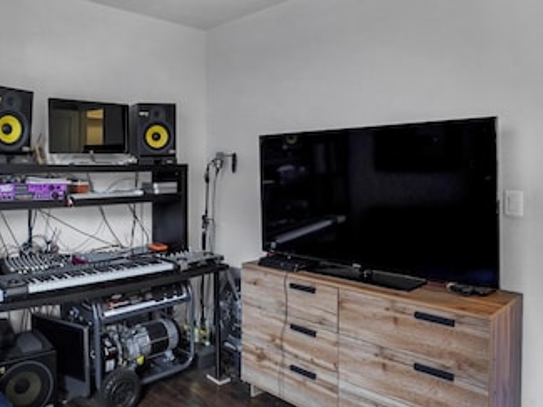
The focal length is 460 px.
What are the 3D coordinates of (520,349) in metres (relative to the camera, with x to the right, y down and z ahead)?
(1.09, 0.65, 2.35)

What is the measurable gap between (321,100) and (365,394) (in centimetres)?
169

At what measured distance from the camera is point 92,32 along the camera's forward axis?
2919 millimetres

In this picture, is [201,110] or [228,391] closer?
[228,391]

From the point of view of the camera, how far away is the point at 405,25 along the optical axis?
8.58 ft

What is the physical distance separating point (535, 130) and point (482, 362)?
41.4 inches

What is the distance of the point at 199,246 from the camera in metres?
3.67

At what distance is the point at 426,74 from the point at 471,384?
1497mm

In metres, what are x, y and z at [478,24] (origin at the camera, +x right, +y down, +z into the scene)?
(0.96, -0.87, 2.40)

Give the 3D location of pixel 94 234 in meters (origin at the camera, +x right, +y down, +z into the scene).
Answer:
(-1.22, 0.21, 2.98)

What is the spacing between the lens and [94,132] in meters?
2.74

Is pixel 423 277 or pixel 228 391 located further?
pixel 228 391

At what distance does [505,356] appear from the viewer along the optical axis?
216cm

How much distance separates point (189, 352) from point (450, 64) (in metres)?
2.26

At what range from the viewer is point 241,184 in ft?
11.4

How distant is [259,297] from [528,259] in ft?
4.24

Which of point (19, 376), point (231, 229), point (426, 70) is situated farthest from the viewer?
point (231, 229)

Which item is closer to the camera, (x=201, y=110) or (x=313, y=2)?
(x=313, y=2)

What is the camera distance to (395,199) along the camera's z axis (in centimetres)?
240

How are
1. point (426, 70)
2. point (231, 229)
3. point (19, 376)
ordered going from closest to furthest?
point (19, 376) → point (426, 70) → point (231, 229)

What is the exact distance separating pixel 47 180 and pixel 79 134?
15.2 inches

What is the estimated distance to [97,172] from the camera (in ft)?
9.30

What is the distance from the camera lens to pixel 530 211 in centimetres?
232
